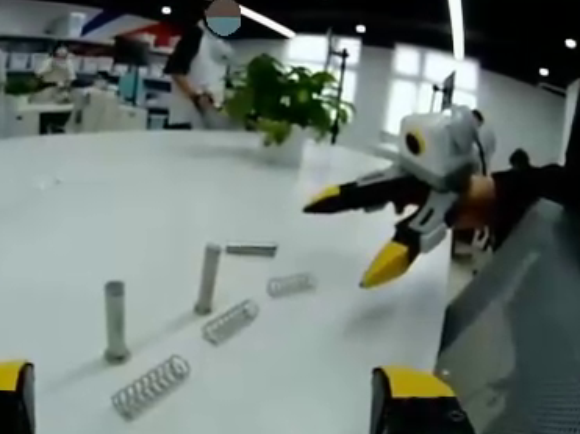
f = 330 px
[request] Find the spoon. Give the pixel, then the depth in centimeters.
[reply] No spoon visible.
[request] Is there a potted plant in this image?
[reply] Yep.
